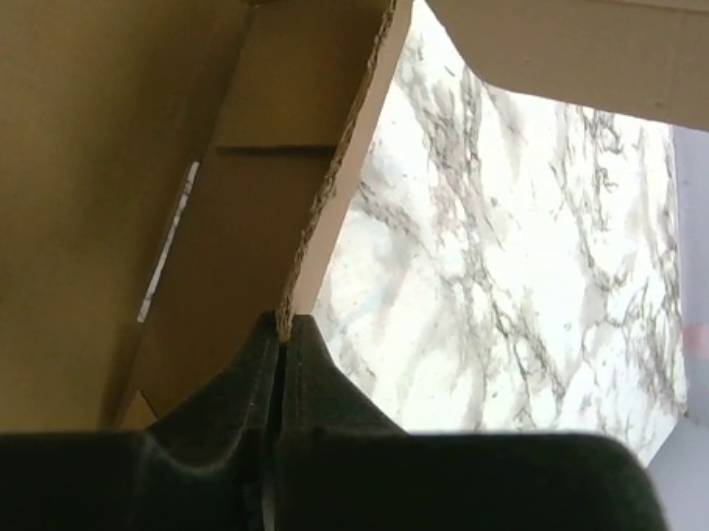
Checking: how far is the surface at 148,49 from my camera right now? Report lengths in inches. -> 7.0 inches
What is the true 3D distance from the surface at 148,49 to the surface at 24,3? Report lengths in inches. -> 1.5 inches
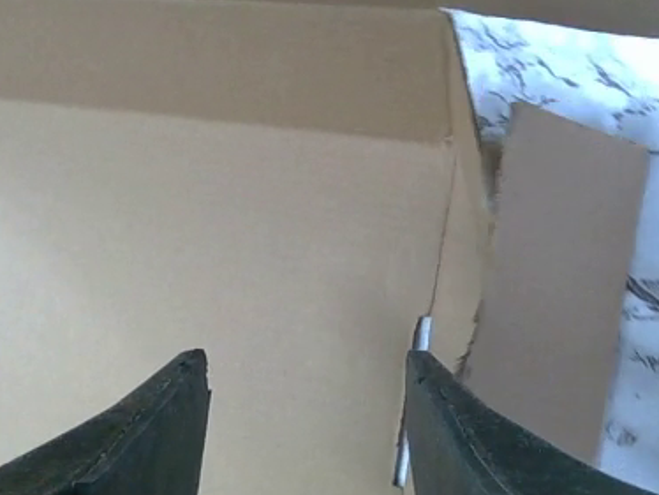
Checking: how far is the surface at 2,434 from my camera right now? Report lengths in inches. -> 11.1 inches
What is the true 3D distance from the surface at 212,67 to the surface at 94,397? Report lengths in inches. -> 5.4 inches
